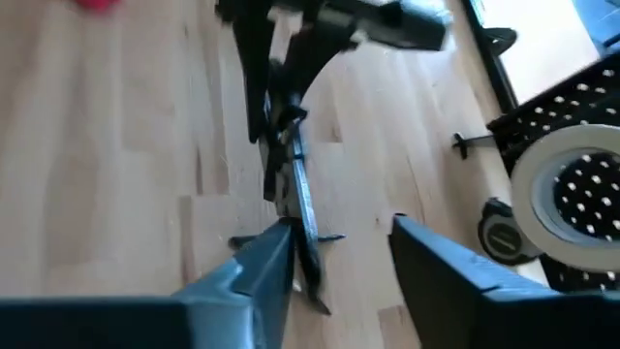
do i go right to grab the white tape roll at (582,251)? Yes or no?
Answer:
Yes
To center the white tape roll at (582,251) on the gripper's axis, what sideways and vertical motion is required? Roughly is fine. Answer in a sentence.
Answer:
It's 21 centimetres to the right and 9 centimetres down in the gripper's frame.
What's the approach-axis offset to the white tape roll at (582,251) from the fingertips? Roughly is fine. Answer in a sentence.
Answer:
The white tape roll at (582,251) lies ahead of the gripper tips, along the gripper axis, by 12 centimetres.
